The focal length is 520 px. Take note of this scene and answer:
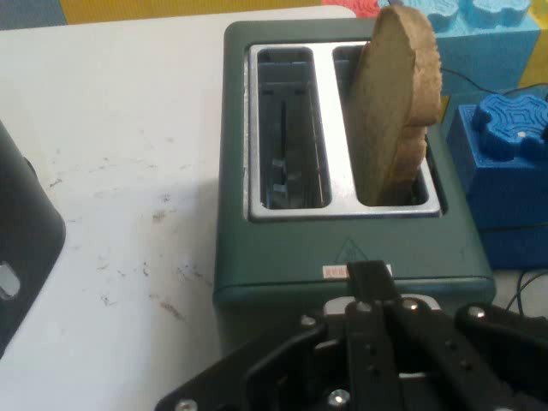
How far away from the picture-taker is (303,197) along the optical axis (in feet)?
1.20

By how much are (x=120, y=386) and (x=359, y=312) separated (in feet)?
0.87

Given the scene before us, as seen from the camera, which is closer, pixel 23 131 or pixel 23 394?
pixel 23 394

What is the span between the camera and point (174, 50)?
587mm

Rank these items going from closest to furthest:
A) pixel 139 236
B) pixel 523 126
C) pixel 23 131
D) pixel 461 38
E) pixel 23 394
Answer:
pixel 23 394
pixel 139 236
pixel 23 131
pixel 523 126
pixel 461 38

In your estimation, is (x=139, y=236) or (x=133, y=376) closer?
(x=133, y=376)

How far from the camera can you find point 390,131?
0.878 ft

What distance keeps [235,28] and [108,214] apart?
0.646ft

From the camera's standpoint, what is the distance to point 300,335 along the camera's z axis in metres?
0.13

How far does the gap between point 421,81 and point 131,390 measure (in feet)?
0.88

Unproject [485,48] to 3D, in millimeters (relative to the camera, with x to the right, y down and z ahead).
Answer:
(431, -321, 1070)

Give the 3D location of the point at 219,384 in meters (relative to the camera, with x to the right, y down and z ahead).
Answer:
(-0.012, 0.038, 0.111)

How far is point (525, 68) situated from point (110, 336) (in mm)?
1069

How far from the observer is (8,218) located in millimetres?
344

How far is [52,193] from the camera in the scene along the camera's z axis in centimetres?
45.6

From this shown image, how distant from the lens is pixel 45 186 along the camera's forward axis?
461 mm

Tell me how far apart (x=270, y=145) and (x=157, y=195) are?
0.13 meters

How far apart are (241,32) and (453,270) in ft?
0.68

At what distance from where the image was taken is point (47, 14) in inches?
25.12

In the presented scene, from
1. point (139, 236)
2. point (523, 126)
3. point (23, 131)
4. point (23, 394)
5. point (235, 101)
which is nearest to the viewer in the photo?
point (235, 101)

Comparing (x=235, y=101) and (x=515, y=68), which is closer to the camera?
(x=235, y=101)

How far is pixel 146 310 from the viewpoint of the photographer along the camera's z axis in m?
0.39

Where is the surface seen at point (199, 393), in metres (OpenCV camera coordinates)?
(-0.015, 0.039, 0.108)
